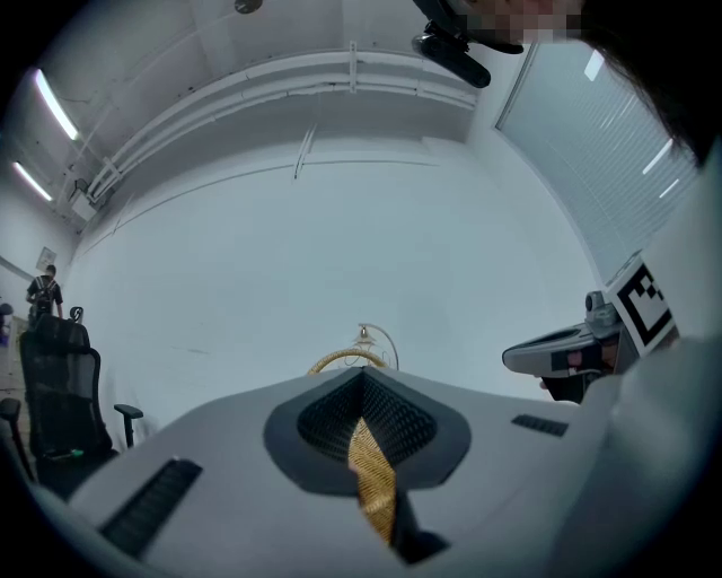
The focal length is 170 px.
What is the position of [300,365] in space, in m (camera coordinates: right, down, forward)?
(-0.195, 0.259, 0.516)

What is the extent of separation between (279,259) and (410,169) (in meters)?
0.894

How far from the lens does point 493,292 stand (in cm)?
61.6

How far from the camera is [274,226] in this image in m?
0.715

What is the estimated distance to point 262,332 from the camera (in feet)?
1.807

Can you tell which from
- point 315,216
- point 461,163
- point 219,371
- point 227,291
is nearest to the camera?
point 219,371

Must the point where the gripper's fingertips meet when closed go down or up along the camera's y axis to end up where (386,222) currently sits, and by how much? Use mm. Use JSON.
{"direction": "up", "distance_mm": 337}

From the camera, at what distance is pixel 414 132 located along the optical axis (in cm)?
116.5

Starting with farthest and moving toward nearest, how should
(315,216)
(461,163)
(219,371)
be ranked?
(461,163), (315,216), (219,371)

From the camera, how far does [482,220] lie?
2.493 ft

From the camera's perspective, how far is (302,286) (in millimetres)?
615

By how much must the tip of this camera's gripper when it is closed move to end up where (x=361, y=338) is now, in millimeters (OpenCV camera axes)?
(-4, 75, 304)

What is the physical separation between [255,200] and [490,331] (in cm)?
127.0

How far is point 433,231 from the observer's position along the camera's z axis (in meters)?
0.717

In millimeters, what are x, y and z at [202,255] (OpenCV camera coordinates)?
(-782, -154, 663)

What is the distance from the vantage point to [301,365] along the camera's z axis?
1.695 ft

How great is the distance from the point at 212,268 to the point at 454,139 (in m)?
2.015

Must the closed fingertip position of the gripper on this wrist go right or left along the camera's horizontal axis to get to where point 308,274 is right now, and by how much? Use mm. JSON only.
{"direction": "left", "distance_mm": 203}

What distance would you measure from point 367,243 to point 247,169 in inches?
39.87

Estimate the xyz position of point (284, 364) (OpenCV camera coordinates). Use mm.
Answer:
(-251, 260, 516)

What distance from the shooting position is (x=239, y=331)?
1.801 feet

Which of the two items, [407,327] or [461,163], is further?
[461,163]

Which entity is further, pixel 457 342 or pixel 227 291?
pixel 227 291

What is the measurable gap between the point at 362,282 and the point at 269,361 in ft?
1.425

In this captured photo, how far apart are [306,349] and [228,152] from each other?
1.833 metres

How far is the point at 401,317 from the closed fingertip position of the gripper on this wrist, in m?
0.491
